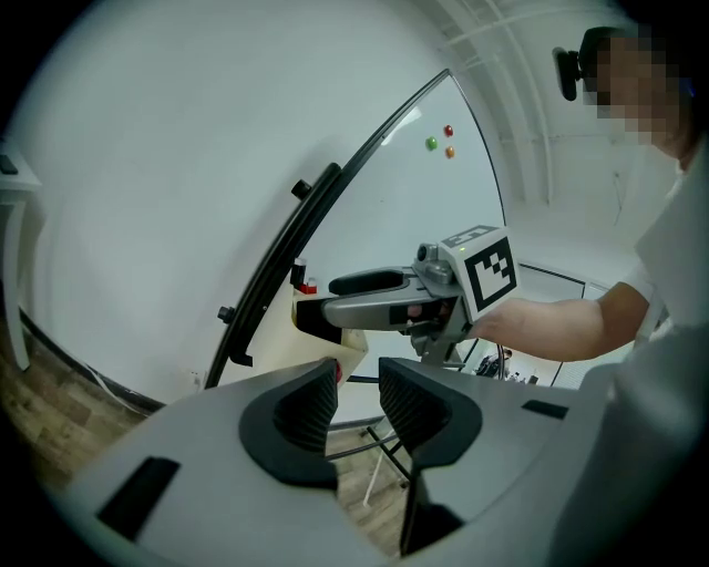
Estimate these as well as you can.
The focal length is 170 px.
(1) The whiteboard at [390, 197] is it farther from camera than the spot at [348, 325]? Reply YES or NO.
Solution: YES
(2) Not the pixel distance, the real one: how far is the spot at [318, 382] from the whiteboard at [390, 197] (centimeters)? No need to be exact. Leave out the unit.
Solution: 29
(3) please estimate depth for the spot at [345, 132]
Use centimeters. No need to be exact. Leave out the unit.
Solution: 20
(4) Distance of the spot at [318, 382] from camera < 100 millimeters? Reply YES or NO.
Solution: YES
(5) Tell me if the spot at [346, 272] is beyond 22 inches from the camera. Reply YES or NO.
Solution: NO
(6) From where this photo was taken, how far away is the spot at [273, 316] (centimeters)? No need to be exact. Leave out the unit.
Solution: 19
